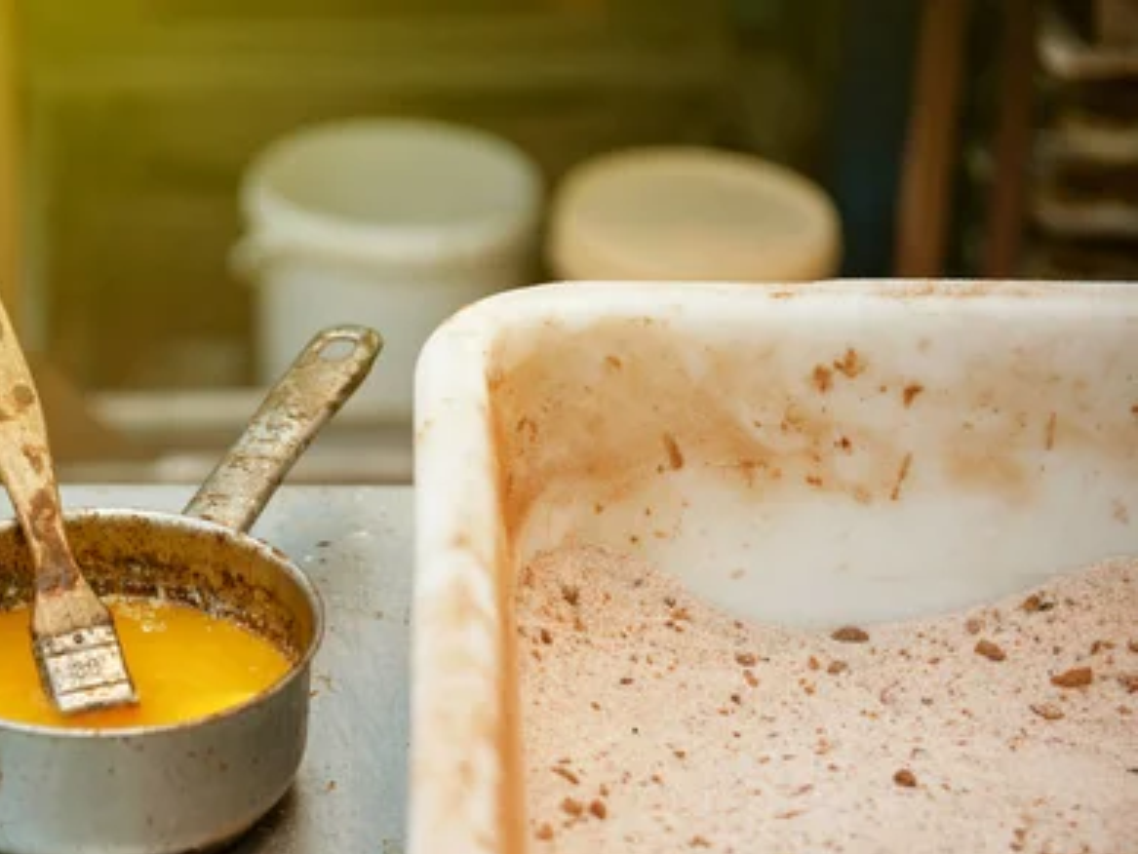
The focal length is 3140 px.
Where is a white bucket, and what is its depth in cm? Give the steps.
Pixel: (381, 238)
Edges: (255, 288), (539, 174)
Apparent size = sqrt((539 - 255)^2 + (288 - 174)^2) = 306 px
Actual size ≈ 26.5 cm
Depth = focal length * actual size / apparent size = 3140 * 26.5 / 306 = 271.9 cm
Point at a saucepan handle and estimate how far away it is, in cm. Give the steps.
Pixel: (285, 425)
Edges: (212, 522), (364, 329)
Apparent size = sqrt((364 - 212)^2 + (522 - 329)^2) = 246 px
Actual size ≈ 10.6 cm
Depth = focal length * actual size / apparent size = 3140 * 10.6 / 246 = 135.3 cm
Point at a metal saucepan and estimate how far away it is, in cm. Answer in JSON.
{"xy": [127, 767], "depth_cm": 118.4}
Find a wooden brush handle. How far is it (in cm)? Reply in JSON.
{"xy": [13, 425], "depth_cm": 129.2}
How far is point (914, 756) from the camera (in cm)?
132.4
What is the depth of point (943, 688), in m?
1.367
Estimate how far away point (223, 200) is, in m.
3.402
